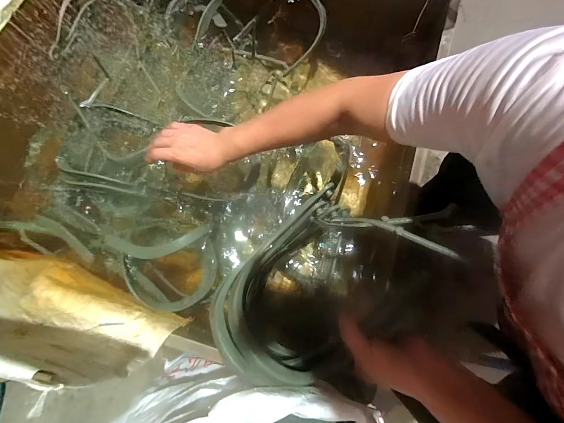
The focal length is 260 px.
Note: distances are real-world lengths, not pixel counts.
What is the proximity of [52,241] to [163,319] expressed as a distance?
0.312 meters

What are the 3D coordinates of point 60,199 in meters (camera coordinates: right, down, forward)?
(-0.450, -0.024, 0.529)

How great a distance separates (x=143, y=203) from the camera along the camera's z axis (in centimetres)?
56.7

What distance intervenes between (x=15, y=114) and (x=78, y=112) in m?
0.130

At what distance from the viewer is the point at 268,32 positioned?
2.137ft

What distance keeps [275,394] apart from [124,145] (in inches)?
21.10

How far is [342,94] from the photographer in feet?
1.061

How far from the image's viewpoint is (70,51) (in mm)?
574

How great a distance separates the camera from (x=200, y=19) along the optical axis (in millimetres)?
604

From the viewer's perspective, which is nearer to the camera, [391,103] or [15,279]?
[391,103]

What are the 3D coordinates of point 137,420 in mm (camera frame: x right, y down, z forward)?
(-174, 250, 311)

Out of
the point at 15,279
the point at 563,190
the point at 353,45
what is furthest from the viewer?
the point at 353,45

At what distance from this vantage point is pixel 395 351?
0.278 m

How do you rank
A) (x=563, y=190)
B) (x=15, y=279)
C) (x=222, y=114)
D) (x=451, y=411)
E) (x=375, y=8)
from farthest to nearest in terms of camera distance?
(x=375, y=8)
(x=222, y=114)
(x=15, y=279)
(x=451, y=411)
(x=563, y=190)

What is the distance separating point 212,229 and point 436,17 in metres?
0.721

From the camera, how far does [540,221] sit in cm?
21.1

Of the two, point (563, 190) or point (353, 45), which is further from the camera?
point (353, 45)

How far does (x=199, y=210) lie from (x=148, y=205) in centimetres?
13.4

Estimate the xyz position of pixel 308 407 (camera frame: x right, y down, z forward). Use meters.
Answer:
(0.026, 0.188, 0.248)

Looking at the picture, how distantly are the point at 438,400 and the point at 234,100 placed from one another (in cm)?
59.5

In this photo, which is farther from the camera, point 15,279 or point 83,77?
point 83,77

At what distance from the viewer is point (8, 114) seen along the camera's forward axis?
0.554 m

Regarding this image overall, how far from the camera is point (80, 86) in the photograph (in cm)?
57.0
